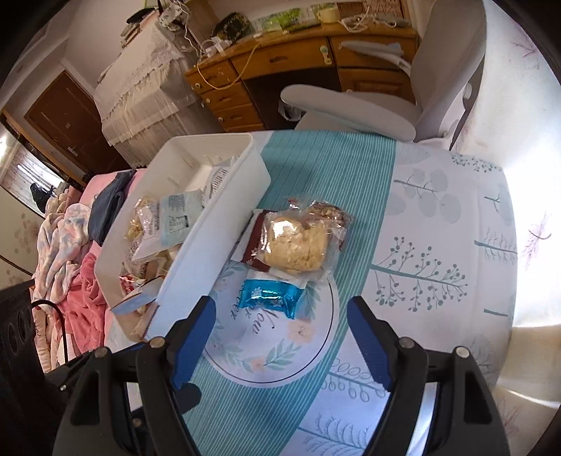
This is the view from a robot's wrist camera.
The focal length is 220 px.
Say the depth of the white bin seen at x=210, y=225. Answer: Close to 23.7 centimetres.
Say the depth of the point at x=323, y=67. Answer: Close to 65.9 centimetres.
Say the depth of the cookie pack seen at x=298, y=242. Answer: Close to 22.7 centimetres.
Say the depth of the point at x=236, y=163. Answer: Close to 23.6 centimetres.
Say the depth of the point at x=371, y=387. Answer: Close to 17.1 centimetres.
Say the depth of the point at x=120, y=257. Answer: Close to 34.0 centimetres.
